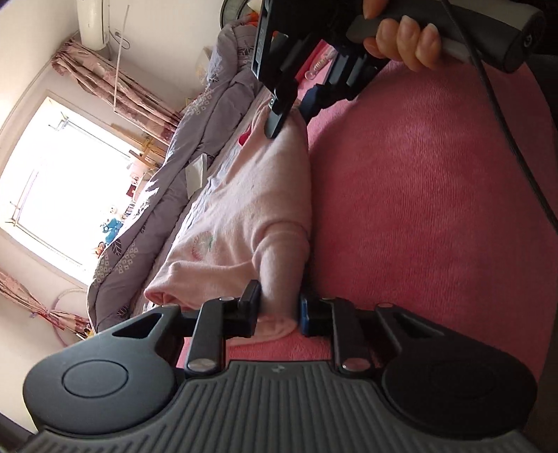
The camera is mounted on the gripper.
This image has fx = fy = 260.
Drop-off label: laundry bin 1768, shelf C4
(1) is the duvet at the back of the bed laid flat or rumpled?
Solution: rumpled
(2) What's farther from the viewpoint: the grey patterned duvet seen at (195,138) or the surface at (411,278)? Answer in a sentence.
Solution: Between the grey patterned duvet seen at (195,138) and the surface at (411,278), the greater distance from the camera belongs to the grey patterned duvet seen at (195,138).
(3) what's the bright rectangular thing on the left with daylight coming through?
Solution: a window
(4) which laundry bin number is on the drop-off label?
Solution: 1768
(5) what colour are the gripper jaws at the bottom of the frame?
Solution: black
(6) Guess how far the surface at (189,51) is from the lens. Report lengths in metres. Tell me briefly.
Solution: The surface at (189,51) appears at a camera distance of 1.727m.
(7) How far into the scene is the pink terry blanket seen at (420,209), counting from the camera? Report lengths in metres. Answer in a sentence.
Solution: Seen from the camera, the pink terry blanket seen at (420,209) lies at a depth of 0.113m.
